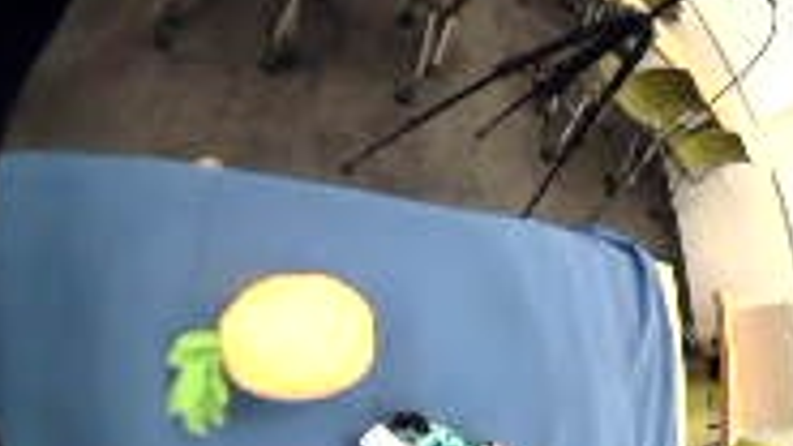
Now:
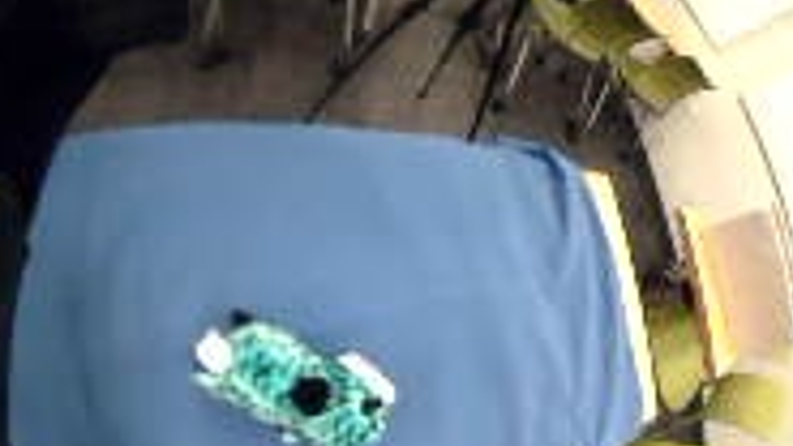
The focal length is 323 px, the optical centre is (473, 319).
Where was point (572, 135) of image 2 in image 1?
[610, 189]
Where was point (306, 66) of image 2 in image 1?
[371, 87]
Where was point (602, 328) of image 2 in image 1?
[659, 406]
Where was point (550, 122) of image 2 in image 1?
[592, 174]
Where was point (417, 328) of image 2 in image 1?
[536, 415]
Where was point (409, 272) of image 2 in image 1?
[535, 366]
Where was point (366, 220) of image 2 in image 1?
[507, 317]
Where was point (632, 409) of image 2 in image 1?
out of view
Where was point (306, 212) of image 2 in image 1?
[460, 305]
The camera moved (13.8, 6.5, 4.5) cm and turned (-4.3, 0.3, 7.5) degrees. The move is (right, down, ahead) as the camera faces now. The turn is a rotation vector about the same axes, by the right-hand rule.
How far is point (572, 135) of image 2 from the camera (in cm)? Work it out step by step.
In image 1: (610, 189)
Lens distortion: too large to triangulate
Depth by eye ≈ 168.7 cm
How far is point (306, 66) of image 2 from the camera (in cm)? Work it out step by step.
In image 1: (371, 87)
Lens distortion: too large to triangulate
Depth by eye ≈ 92.4 cm
